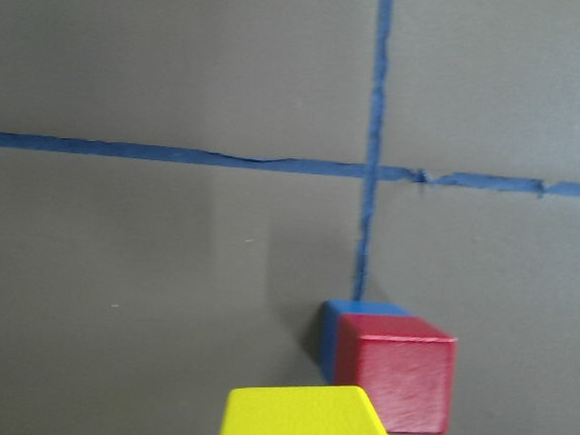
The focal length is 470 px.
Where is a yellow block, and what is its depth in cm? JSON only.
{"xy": [291, 430], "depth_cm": 13.6}
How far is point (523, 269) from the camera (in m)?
0.333
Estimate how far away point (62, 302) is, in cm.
31.4
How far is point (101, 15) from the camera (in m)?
0.308
